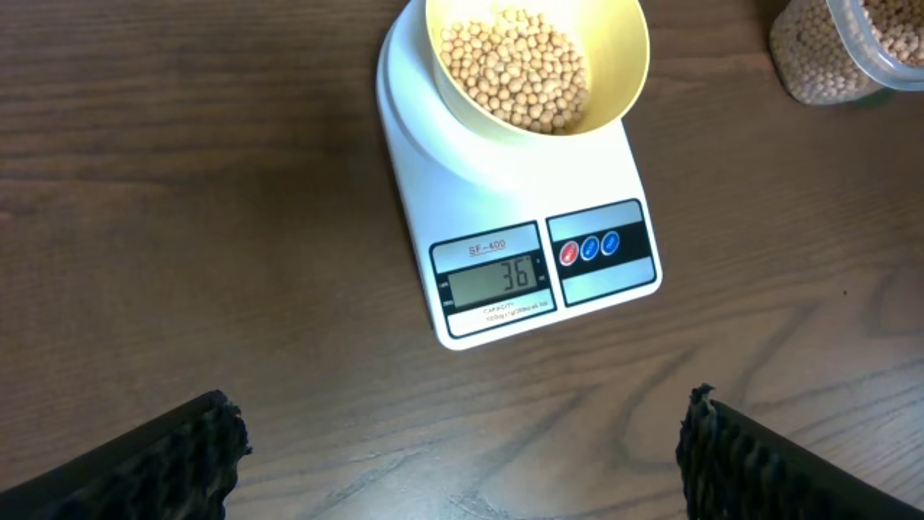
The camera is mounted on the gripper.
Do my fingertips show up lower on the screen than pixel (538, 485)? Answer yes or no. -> No.
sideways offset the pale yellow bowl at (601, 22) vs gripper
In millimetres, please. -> right 78
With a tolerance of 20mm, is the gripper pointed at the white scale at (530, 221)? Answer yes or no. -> No.
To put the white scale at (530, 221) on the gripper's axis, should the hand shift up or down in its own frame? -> down
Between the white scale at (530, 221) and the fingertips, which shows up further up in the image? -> The white scale at (530, 221).
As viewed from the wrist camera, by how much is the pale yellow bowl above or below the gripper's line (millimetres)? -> up 77
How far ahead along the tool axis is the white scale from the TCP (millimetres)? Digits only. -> 190
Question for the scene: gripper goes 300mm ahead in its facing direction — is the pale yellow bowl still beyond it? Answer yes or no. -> No.
